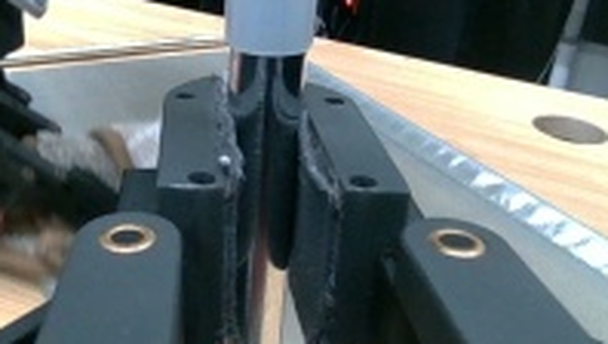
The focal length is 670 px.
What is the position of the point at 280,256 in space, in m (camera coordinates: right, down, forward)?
(-0.004, 0.012, 0.098)

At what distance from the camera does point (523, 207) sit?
0.372 meters

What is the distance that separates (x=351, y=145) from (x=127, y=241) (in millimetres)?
32

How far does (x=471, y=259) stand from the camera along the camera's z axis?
7.5cm

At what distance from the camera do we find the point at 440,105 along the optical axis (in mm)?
534

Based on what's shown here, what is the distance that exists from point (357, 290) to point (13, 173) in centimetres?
21.4

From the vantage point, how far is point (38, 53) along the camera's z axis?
0.547m

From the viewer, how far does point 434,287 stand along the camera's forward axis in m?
0.070

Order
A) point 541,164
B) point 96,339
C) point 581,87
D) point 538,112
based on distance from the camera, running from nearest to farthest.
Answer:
point 96,339, point 541,164, point 538,112, point 581,87

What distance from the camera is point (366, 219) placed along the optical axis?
0.264 feet

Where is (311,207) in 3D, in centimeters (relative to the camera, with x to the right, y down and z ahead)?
(0.1, 0.4, 8.7)

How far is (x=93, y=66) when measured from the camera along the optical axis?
0.534 metres

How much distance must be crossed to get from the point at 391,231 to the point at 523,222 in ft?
0.988

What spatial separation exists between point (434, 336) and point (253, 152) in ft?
0.117

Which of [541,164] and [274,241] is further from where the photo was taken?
[541,164]

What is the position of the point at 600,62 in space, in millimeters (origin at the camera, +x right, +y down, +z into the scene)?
(692, -264, 1691)

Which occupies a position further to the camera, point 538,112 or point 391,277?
point 538,112

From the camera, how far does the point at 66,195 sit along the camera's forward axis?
27.7 cm

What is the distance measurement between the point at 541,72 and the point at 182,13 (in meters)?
1.403

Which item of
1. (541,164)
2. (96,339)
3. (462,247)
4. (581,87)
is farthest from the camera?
(581,87)

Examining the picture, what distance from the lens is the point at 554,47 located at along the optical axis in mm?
1845

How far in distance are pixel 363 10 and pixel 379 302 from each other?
210.3cm

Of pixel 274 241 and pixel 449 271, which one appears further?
pixel 274 241
